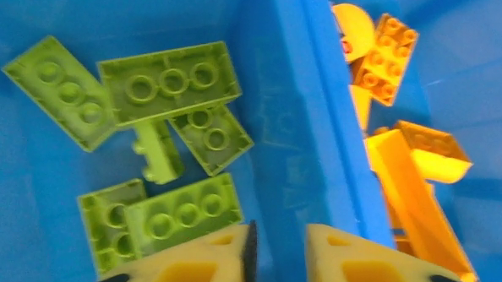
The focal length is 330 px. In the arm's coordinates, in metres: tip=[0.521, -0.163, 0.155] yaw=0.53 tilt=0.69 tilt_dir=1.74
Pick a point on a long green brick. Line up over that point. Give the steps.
Long green brick: at (173, 218)
Spot straight below the gripper: (227, 210)
Gap right in the image ~ -0.030 m
Gap up in the image ~ -0.002 m
Image right, in the arm's axes = (cos(yaw), sin(yaw)) = (cos(0.53), sin(0.53)) = (0.863, 0.506)
Image up, in the arm's axes = (-sin(yaw), cos(yaw)) = (-0.506, 0.863)
Move = gap right * image right + gap up * image up = -0.030 * (0.863, 0.506) + (-0.002) * (-0.506, 0.863) = (-0.025, -0.017) m
New position = tip + move = (0.521, -0.163) + (-0.025, -0.017) = (0.496, -0.180) m
Distance to move = sqrt((-0.025)**2 + (-0.017)**2) = 0.030 m
Lined up already (within 0.02 m)? 0.030 >= 0.02, so no
